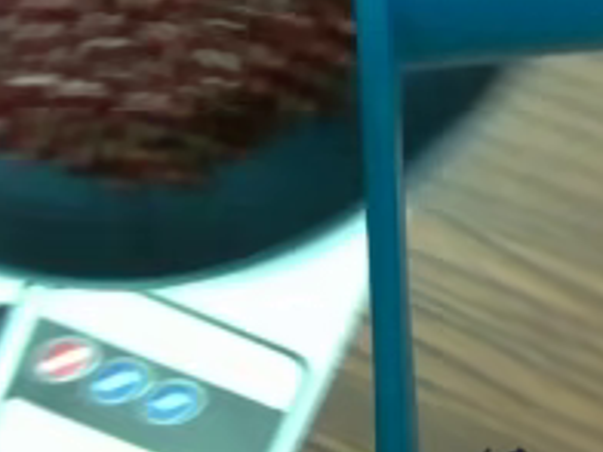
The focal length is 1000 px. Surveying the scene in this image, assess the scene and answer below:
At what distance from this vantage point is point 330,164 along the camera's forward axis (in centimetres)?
20.9

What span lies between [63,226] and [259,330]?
7.1 centimetres

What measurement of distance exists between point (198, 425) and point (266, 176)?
8.0 centimetres

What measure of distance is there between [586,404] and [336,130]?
0.404ft

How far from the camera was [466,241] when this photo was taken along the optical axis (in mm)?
282

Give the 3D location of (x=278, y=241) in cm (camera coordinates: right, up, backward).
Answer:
(-0.3, -0.3, -18.5)

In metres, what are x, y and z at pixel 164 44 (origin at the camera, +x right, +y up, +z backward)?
(-0.029, 0.040, -0.224)

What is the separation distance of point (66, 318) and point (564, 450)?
0.469ft

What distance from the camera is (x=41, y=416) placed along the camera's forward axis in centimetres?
26.6

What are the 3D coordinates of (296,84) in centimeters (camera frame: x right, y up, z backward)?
(0.0, 3.2, -22.6)

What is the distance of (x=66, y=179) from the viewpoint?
8.84 inches

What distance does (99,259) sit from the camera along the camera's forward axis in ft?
0.624

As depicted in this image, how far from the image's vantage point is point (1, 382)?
0.265 m

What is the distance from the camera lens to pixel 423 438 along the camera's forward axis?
285mm

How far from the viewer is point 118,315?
26.2 centimetres

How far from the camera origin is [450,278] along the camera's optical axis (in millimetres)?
283
